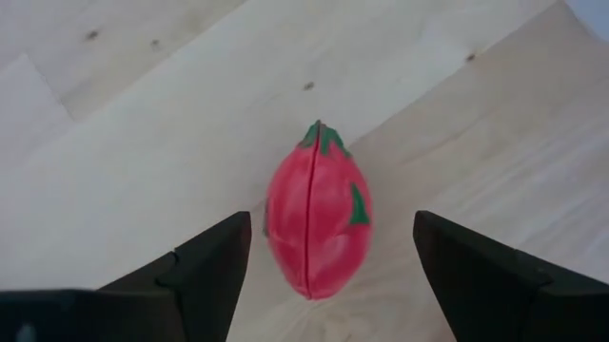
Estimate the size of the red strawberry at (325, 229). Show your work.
Real size ≈ 5.6 cm
Edge pixels: (287, 156), (350, 277)
Size in pixels = √((350 − 287)² + (277 − 156)²) = 136 px
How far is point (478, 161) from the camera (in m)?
0.158
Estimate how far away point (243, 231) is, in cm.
9.5
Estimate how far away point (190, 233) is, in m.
0.161
